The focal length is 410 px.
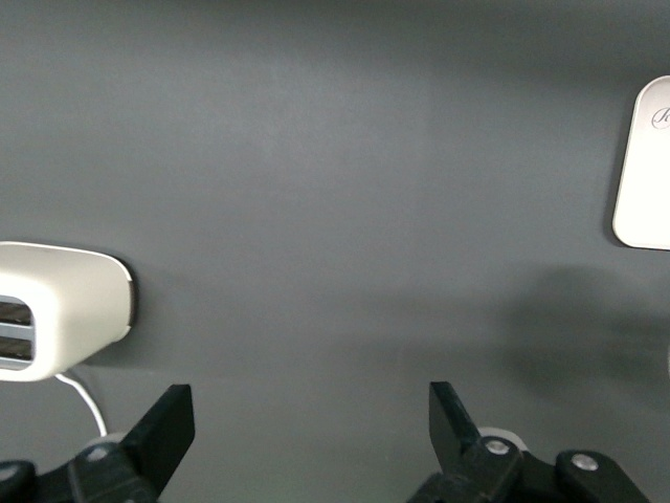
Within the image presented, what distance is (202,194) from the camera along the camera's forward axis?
1.891 feet

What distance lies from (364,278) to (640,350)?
410 mm

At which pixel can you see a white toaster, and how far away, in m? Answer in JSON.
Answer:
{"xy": [58, 309], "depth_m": 0.450}

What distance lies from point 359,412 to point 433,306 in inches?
7.84

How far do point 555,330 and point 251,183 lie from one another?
48.2cm

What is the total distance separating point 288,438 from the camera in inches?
24.89

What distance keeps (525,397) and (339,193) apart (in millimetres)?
407

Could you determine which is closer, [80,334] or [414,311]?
[80,334]

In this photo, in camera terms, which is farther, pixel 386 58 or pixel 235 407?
pixel 235 407

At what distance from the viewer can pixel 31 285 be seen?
1.443 feet

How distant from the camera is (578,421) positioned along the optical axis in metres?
0.60

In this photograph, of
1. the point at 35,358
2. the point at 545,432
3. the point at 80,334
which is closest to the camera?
the point at 35,358

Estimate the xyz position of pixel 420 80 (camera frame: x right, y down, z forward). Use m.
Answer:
(0.109, -0.233, 0.536)

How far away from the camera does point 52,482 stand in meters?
0.10

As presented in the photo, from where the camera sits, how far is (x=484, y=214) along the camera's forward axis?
1.835ft

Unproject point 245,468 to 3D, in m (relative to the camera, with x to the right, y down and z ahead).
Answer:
(-0.149, 0.341, 0.645)

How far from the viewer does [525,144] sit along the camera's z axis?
541 millimetres

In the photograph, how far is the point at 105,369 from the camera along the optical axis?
0.63m
